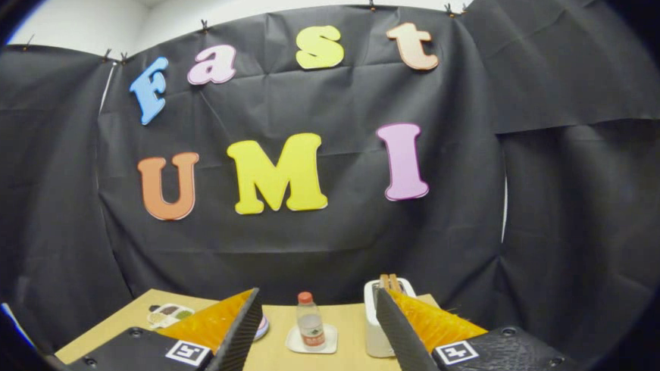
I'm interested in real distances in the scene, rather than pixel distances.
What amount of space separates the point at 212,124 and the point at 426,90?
2.696ft

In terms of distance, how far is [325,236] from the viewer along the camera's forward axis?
2.723 ft

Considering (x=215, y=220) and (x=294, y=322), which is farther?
(x=215, y=220)

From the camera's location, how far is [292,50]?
82.1 centimetres

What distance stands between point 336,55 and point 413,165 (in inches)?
22.35

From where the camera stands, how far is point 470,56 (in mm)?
746

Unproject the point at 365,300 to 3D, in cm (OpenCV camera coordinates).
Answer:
(8.5, 31.0, 50.8)

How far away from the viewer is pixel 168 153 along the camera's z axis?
0.814 meters

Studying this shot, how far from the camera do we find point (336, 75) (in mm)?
824

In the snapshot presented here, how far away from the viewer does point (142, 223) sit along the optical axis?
2.660 ft

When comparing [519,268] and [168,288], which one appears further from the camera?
[168,288]

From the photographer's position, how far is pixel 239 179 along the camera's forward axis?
82.8cm

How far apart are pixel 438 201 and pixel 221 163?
800 mm

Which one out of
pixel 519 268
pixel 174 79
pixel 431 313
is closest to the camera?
pixel 431 313

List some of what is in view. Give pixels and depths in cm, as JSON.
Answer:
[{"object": "white toaster", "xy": [373, 328], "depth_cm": 41.5}, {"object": "small bottle", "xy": [310, 322], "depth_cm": 45.6}, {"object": "printed card", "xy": [168, 315], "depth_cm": 56.7}]

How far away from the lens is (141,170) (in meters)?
0.809

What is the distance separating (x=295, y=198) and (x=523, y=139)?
844 mm

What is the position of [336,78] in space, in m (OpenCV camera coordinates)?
(0.028, -0.455, 0.824)
